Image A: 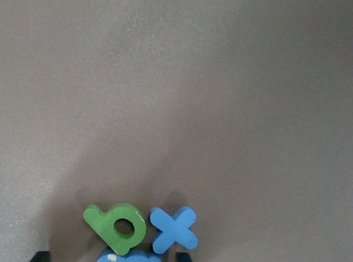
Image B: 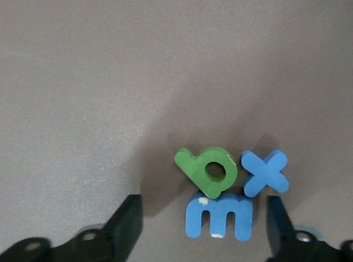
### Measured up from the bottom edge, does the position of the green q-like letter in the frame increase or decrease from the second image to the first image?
Decrease.

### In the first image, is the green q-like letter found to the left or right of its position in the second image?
Left.

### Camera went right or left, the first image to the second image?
Left.

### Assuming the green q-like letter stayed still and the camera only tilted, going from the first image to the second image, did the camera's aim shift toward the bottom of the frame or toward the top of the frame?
Toward the bottom of the frame.

